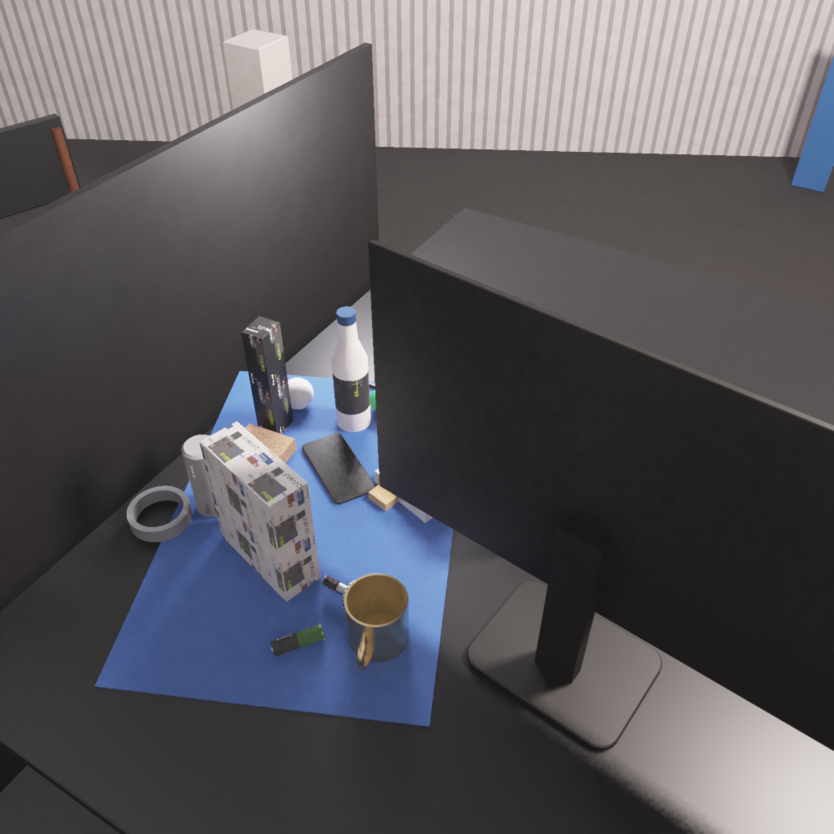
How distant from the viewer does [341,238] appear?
2.082 m

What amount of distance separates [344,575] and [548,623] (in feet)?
1.063

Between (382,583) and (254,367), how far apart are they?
1.411ft

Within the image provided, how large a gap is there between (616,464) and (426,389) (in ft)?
0.796

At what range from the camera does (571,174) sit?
3.791 metres

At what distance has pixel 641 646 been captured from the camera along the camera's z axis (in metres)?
1.087

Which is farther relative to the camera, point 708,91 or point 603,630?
point 708,91

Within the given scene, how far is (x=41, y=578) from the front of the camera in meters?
1.184

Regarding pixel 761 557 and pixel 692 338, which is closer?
pixel 761 557

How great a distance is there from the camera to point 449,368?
90.2cm

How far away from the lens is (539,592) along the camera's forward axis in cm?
115.3

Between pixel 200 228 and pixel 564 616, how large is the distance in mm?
1076

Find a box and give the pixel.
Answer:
[262, 509]

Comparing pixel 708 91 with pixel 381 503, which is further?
pixel 708 91

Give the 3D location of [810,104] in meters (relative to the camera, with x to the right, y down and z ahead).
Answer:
(1.820, -1.445, 3.761)

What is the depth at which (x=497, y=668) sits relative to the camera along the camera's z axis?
106.4 cm

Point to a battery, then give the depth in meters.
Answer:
[297,640], 1.083 meters

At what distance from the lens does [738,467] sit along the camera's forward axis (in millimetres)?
728

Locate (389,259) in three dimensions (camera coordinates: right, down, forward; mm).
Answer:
(-30, -168, 869)
